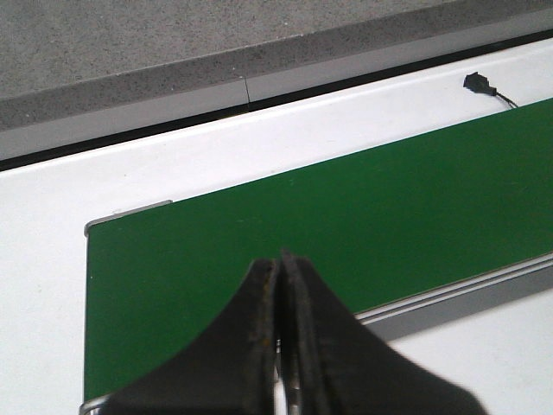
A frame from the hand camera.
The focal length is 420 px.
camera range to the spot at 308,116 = 55 centimeters.
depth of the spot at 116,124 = 54 centimeters.
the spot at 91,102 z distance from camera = 50 centimeters.
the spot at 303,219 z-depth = 36 centimeters.
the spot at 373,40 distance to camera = 53 centimeters.
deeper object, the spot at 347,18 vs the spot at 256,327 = The spot at 347,18.
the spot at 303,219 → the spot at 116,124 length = 31 centimeters.
